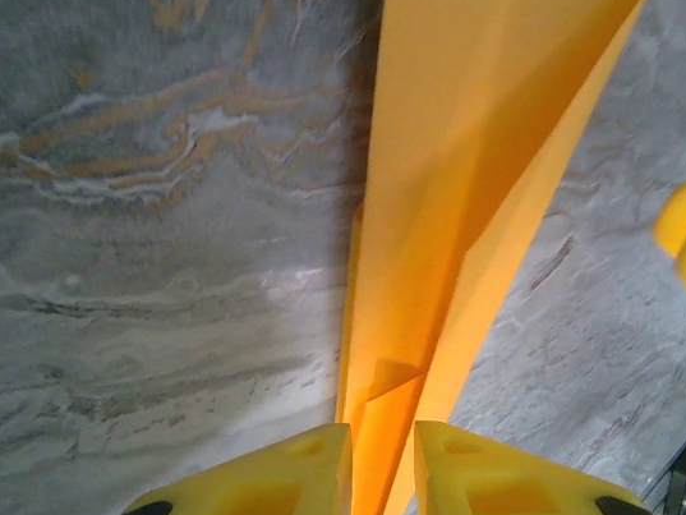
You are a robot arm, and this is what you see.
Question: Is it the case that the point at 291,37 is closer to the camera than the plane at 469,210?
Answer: Yes

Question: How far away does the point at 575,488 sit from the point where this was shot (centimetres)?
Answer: 6

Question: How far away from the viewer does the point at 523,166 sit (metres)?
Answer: 0.12

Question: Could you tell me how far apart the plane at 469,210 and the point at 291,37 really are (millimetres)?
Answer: 56

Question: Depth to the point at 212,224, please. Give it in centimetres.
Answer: 9

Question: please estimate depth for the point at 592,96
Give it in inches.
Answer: 5

